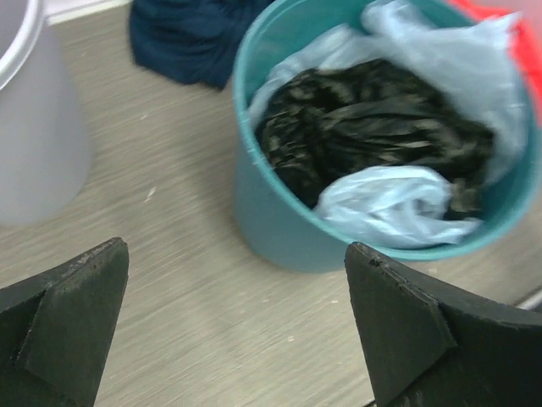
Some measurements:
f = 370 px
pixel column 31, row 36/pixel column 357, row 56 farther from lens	pixel column 357, row 56
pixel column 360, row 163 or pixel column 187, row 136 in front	pixel column 360, row 163
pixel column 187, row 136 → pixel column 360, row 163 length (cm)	32.6
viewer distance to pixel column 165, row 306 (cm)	45.9
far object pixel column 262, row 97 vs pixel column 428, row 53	pixel column 262, row 97
